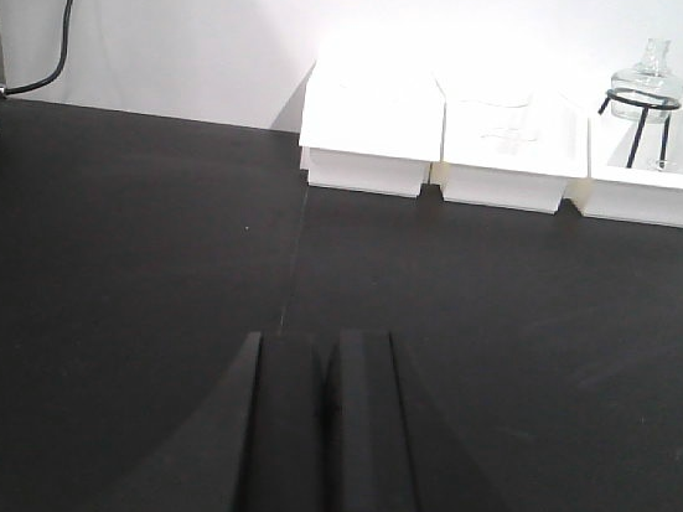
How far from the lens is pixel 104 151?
71.8 cm

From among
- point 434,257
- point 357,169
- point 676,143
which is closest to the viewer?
point 434,257

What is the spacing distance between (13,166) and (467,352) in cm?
51.3

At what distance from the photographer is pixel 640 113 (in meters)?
0.696

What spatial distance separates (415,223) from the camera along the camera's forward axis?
637mm

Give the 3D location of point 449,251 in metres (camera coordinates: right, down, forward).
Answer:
(0.102, -0.005, 0.588)

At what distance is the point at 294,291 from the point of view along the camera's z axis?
488 millimetres

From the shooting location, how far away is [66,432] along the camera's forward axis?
333 mm

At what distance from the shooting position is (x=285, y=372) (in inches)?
4.03

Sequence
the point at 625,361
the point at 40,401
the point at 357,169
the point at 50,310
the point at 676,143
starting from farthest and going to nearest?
the point at 676,143
the point at 357,169
the point at 625,361
the point at 50,310
the point at 40,401

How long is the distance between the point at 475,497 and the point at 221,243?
19.21 inches

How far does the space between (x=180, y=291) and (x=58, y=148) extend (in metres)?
0.359

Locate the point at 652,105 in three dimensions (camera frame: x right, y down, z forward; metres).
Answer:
(0.343, -0.166, 0.684)

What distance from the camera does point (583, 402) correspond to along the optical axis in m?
0.411

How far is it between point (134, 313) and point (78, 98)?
21.90 inches

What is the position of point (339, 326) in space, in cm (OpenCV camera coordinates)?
(-0.2, 5.2, 45.2)

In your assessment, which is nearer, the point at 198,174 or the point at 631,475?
the point at 631,475

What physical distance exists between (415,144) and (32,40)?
1.836ft

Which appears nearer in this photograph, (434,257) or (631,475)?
(631,475)

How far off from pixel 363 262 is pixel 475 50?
1.419 feet

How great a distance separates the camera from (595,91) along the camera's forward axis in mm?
857

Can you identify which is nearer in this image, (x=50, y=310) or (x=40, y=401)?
(x=40, y=401)

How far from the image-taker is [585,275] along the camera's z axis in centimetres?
57.5
